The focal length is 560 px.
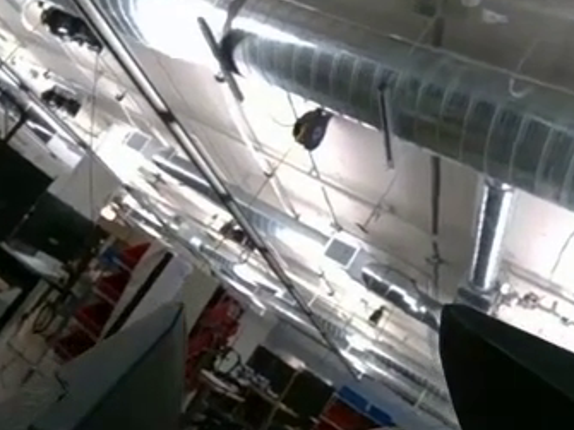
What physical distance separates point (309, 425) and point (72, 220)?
269.3 cm

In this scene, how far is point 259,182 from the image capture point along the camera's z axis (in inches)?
212.51

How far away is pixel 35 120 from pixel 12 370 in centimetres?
212.6

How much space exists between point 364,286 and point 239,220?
1.331 metres

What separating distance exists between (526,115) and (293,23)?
124.3cm

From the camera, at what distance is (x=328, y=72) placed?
2848 mm

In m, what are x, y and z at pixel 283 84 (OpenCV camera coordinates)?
(-0.022, -0.719, 3.101)

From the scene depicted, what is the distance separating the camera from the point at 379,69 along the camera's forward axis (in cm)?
268.8

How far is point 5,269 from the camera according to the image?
369.1cm

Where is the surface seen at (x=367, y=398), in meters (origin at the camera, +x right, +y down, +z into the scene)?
(0.724, 1.659, 4.977)

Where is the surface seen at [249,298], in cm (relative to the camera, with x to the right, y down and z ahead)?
(-37.8, 83.2, 546.6)

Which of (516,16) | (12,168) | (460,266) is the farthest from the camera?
(460,266)

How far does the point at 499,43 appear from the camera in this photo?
2.615m

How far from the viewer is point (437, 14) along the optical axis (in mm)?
2666

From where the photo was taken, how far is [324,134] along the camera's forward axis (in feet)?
13.205

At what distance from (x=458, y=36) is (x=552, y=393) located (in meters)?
2.898

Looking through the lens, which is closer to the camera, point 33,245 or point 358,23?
point 358,23

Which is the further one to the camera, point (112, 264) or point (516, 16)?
point (112, 264)

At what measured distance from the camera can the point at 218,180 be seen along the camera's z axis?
4.906 meters

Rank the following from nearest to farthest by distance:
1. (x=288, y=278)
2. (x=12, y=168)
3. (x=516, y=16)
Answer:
(x=516, y=16)
(x=12, y=168)
(x=288, y=278)

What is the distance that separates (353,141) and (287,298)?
6.604ft

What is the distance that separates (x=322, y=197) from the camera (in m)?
5.087
